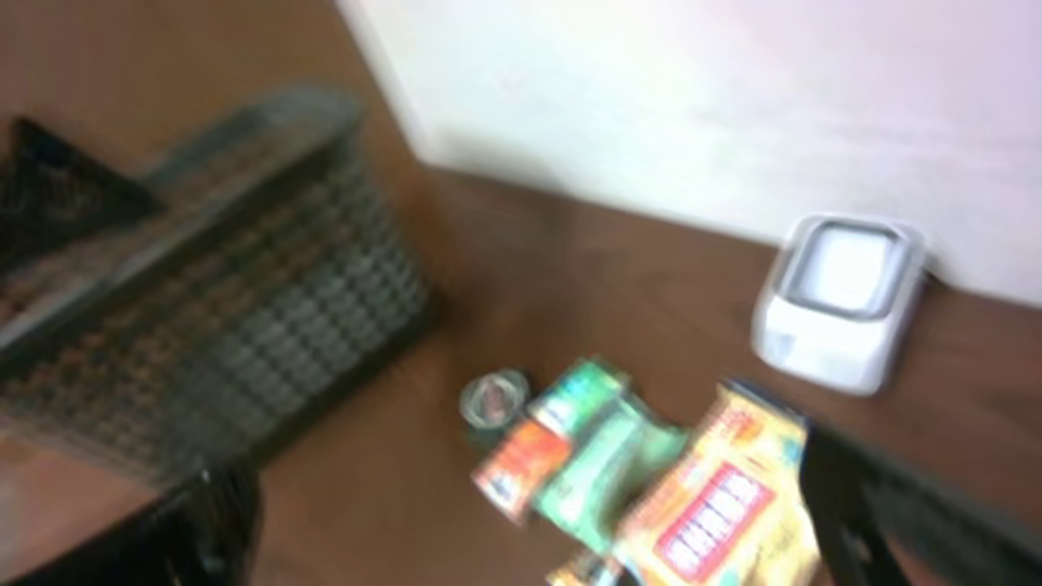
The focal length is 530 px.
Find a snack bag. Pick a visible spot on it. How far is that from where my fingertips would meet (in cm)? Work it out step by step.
Where the fingertips would meet: pixel (515, 484), depth ≈ 9.5 cm
Snack bag: pixel (533, 453), depth ≈ 44.8 cm
Ahead = object depth − fingertip depth = 44.8 − 9.5 = 35.3 cm
Right of the fingertips ≈ 1.5 cm
Down from the fingertips ≈ 10.3 cm
Distance = √(ahead² + right² + down²) = √(35.3² + 1.5² + 10.3²) = 36.8 cm
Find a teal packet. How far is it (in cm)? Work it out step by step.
Position in the image: (591, 384)
Edges: (546, 427), (610, 367)
Size in the image = √((610 − 546)² + (427 − 367)²) = 88 px
Actual size ≈ 8.1 cm
Depth = focal length × actual size / size in the image = 530 × 8.1 / 88 = 48.8 cm
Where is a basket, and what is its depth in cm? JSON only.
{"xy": [186, 327], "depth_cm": 45.5}
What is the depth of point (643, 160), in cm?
62.3
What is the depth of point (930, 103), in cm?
38.4
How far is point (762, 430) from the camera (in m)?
0.380
